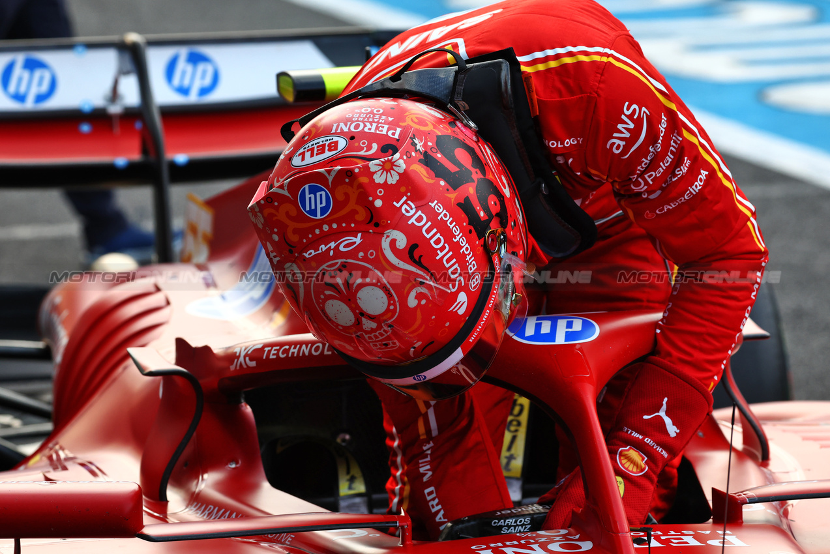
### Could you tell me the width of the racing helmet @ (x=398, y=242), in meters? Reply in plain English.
I'd estimate 0.23 metres.

